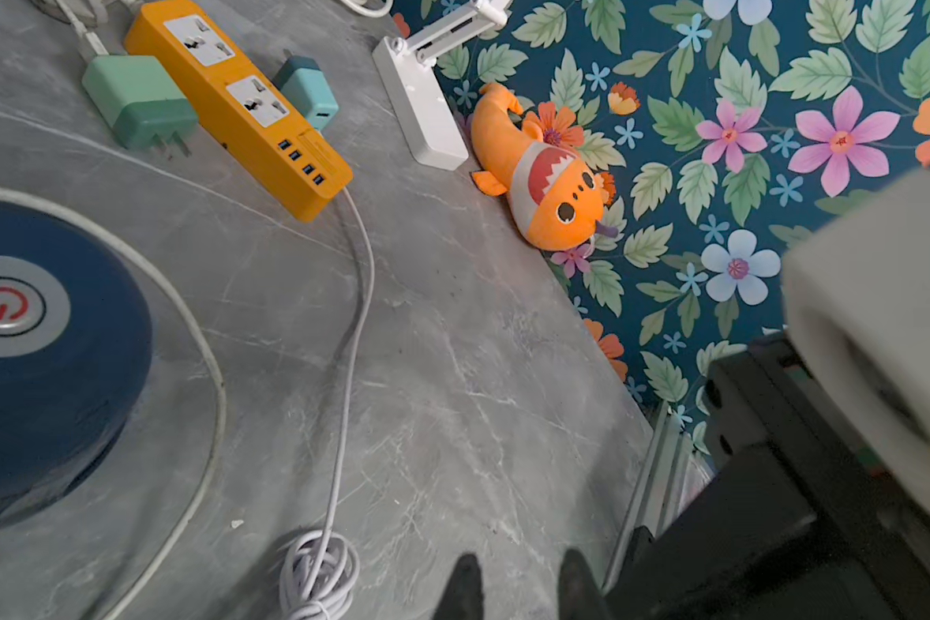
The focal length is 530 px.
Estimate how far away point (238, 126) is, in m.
0.36
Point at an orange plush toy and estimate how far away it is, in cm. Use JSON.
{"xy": [551, 189], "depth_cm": 59.6}
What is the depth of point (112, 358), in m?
0.17
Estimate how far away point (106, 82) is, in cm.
30.3
